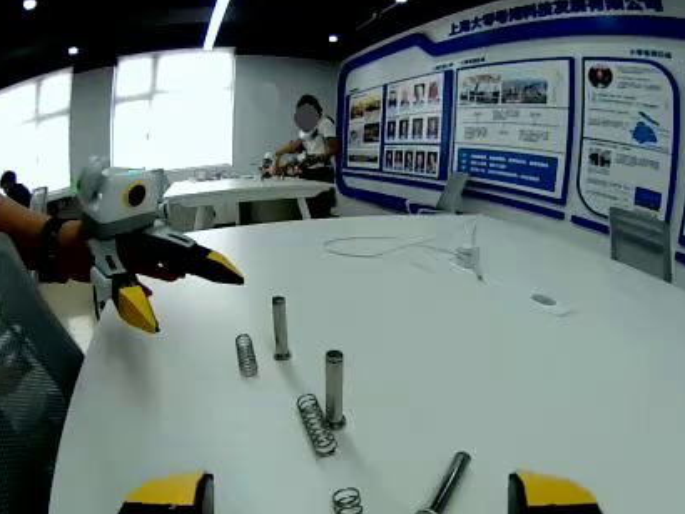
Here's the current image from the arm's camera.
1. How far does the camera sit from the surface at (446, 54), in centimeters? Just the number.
278.3
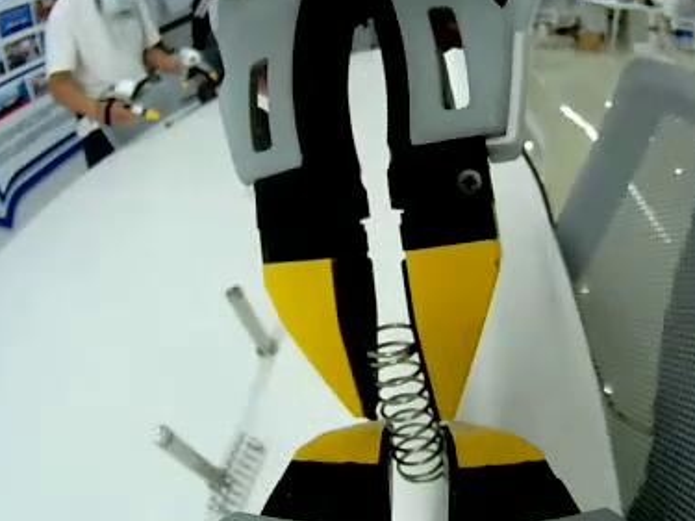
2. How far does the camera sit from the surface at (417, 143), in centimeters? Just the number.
8.1
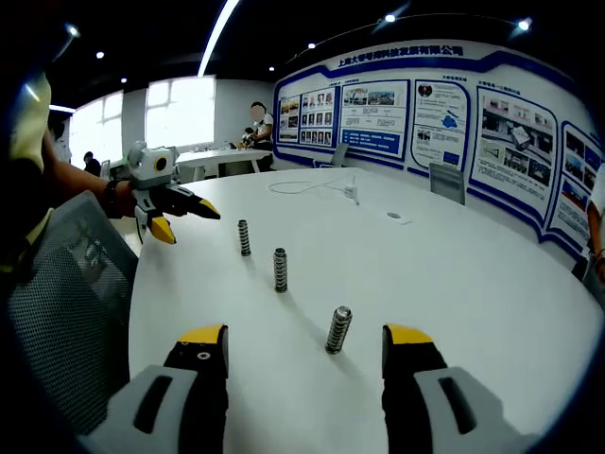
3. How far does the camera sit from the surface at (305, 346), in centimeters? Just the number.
17.6
